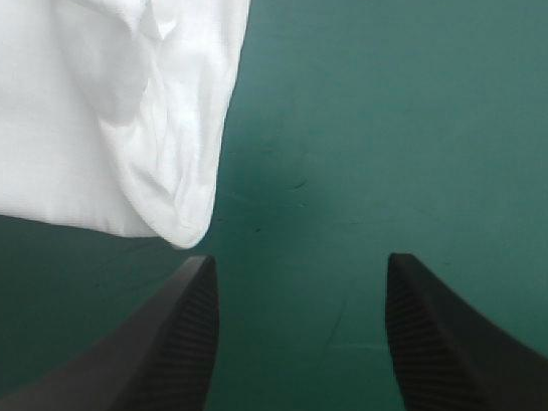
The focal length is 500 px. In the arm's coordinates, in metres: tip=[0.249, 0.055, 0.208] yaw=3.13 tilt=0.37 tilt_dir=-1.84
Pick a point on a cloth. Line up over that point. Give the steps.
Cloth: at (106, 43)
Where the gripper would land: (268, 221)
Error right in the picture ≈ -0.075 m
Error up in the picture ≈ 0.082 m
Picture right, in the arm's axes = (cos(yaw), sin(yaw)) = (cos(3.13), sin(3.13)) = (-1.000, 0.012)
Picture up, in the arm's axes = (-sin(yaw), cos(yaw)) = (-0.012, -1.000)
Move = error right × picture right + error up × picture up = -0.075 × (-1.000, 0.012) + 0.082 × (-0.012, -1.000) = (0.074, -0.083) m
New position = tip + move = (0.249, 0.055) + (0.074, -0.083) = (0.323, -0.028) m
Length of the move = √(0.074² + (-0.083)²) = 0.111 m
Lined up before the move (within 0.02 m)? 0.111 ≥ 0.02, so no
